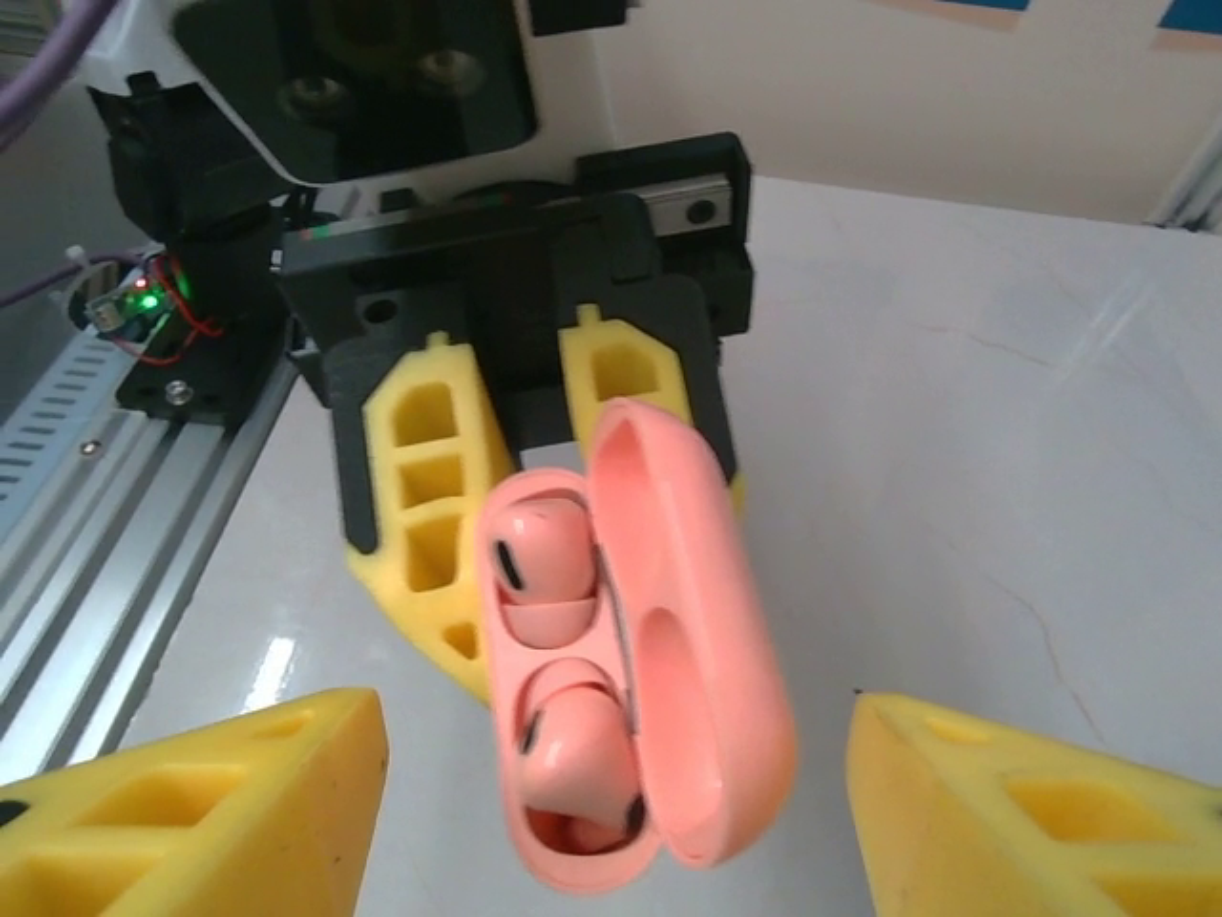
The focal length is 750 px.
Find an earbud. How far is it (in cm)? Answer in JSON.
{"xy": [579, 774], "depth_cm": 8.7}
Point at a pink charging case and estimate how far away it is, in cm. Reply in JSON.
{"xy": [684, 658], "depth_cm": 9.2}
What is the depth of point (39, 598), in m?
0.334
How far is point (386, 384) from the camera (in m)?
0.126
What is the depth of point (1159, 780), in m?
0.068
